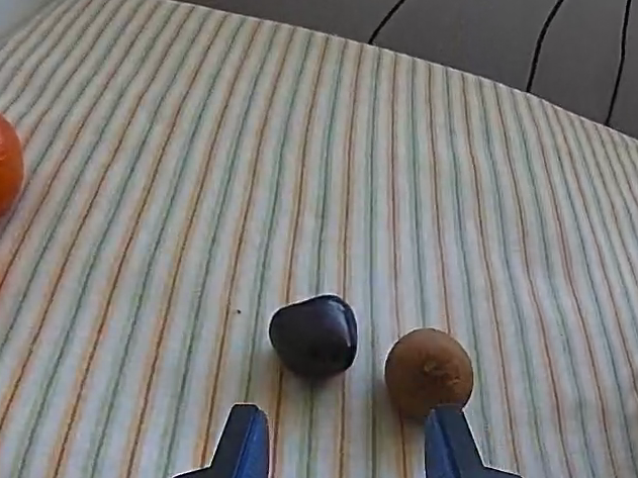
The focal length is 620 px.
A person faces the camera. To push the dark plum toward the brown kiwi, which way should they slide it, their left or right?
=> left
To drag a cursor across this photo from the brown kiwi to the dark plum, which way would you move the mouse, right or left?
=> left
